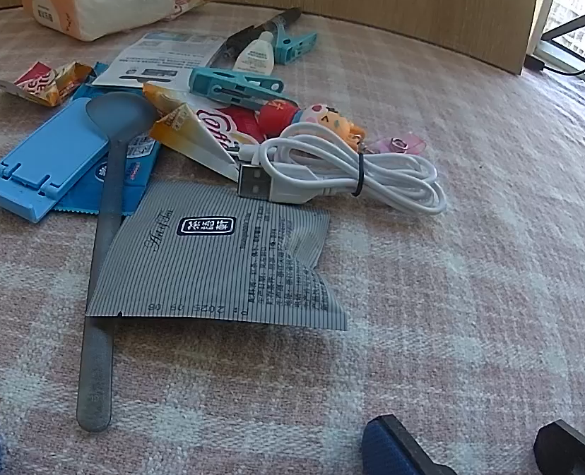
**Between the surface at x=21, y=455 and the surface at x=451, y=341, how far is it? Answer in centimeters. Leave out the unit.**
15.5

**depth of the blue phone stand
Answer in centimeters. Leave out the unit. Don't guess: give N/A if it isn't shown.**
16.6

